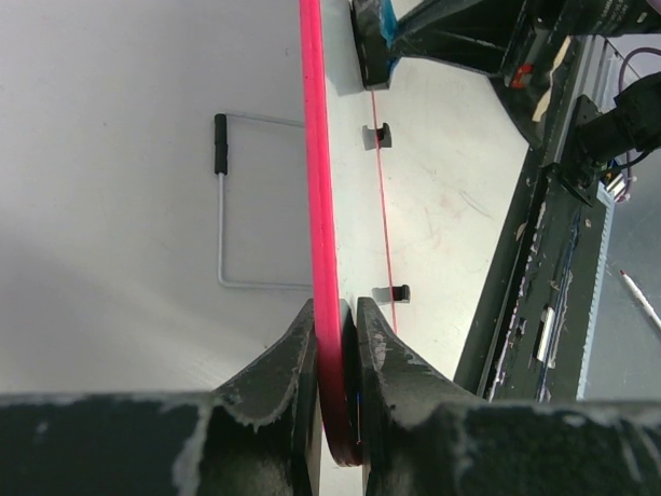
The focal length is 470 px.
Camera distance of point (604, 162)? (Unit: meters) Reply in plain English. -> Depth: 0.649m.
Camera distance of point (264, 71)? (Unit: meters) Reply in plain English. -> Depth: 0.439m.
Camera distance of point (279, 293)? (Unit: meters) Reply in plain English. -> Depth: 0.379m.
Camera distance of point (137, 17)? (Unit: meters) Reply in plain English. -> Depth: 0.394m.
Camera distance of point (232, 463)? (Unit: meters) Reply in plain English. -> Depth: 0.042m.
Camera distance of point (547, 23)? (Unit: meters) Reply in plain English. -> Depth: 0.257m.
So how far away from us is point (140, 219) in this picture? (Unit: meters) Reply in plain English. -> It's about 0.346m away.
